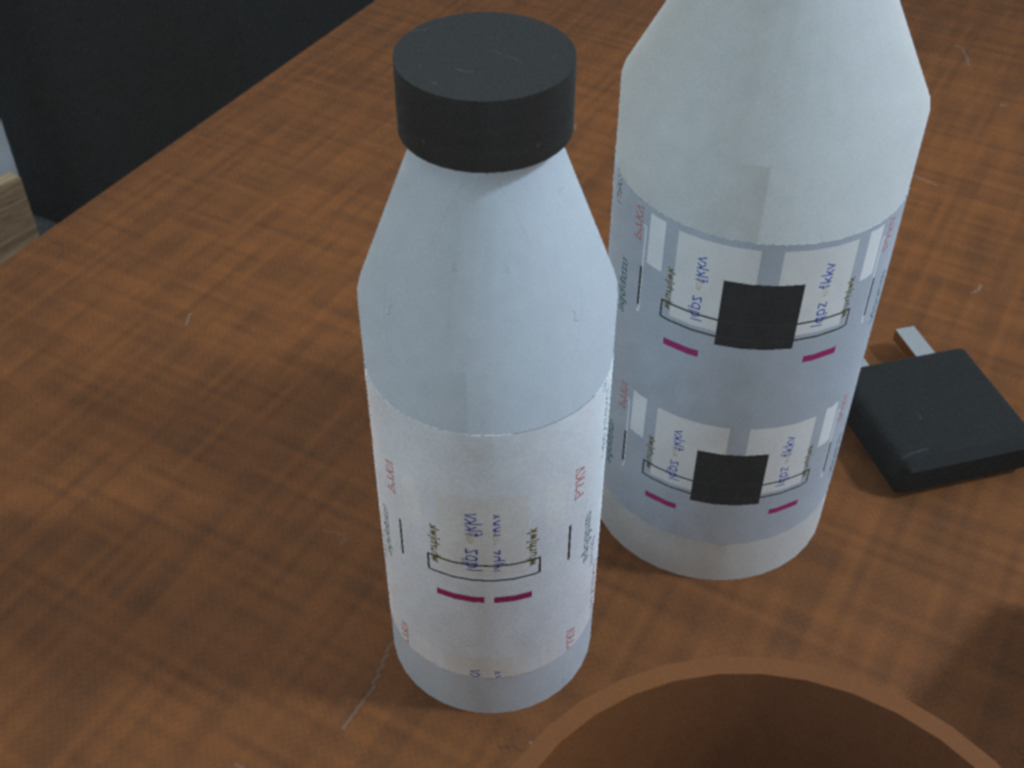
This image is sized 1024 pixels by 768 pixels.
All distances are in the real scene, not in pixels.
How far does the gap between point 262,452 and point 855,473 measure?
0.169m

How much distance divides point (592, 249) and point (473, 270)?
25 millimetres

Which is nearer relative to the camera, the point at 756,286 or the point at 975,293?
the point at 756,286

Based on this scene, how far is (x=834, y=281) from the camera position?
0.825ft

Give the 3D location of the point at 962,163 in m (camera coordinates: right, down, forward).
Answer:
(0.171, -0.083, 0.460)

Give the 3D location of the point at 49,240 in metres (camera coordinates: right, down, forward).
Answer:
(-0.161, -0.050, 0.422)

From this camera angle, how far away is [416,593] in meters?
0.265

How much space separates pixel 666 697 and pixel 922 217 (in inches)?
11.91

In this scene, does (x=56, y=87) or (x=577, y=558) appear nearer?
(x=577, y=558)

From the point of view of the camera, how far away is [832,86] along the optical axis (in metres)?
0.226

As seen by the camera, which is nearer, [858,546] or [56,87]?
[858,546]

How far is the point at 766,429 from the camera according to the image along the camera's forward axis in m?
0.278

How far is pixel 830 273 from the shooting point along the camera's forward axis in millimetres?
249

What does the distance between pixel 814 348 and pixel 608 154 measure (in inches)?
8.56

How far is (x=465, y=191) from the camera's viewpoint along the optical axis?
20.0 centimetres

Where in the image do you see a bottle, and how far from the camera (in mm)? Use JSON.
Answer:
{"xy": [488, 365], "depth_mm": 212}

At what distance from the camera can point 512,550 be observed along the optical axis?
246mm

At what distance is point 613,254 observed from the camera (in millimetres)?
276
